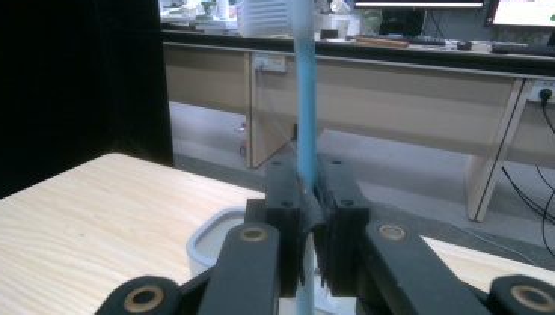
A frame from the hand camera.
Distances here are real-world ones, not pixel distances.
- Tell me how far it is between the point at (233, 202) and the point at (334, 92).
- Roughly 114.0 centimeters in a straight line.
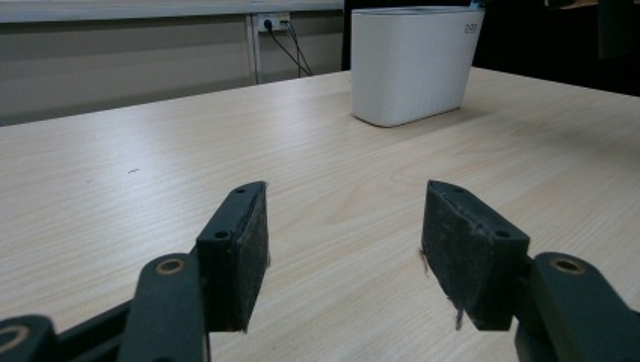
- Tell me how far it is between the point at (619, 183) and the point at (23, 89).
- Roughly 162.5 centimeters in a straight line.
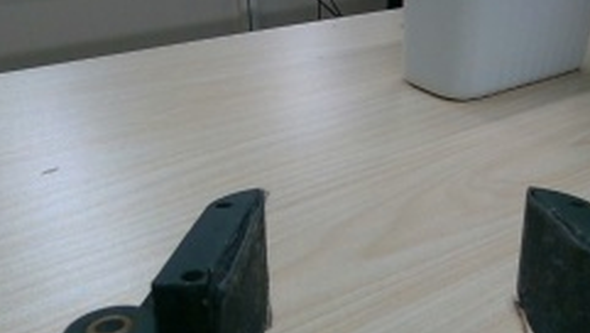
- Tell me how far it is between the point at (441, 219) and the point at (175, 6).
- Roughly 146.4 centimeters in a straight line.
